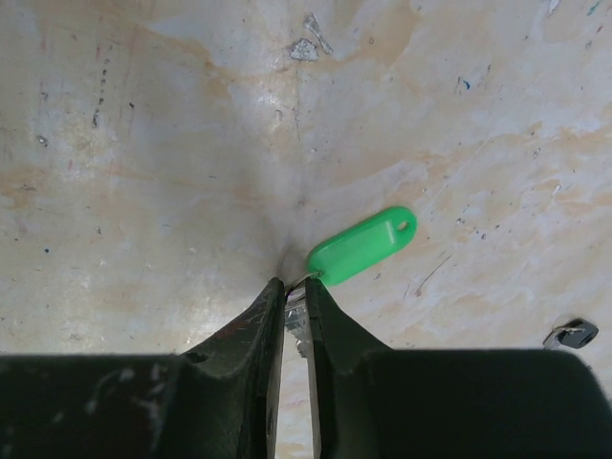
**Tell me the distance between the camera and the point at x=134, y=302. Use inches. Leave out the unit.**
5.3

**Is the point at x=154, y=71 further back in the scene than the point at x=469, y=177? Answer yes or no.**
no

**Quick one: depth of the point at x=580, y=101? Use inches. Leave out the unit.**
5.8

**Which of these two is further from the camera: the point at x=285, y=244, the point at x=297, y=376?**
point at x=297, y=376

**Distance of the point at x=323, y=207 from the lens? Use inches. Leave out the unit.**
5.4

